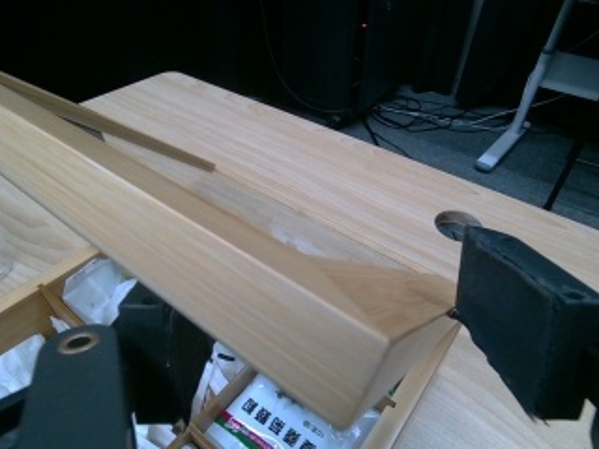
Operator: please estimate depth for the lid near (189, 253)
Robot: 5.9 cm
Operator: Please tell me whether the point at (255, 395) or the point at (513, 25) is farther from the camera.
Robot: The point at (513, 25)
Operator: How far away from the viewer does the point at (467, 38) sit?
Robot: 209.9 cm
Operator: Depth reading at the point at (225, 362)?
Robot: 21.9 cm
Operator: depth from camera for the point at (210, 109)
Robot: 59.6 cm
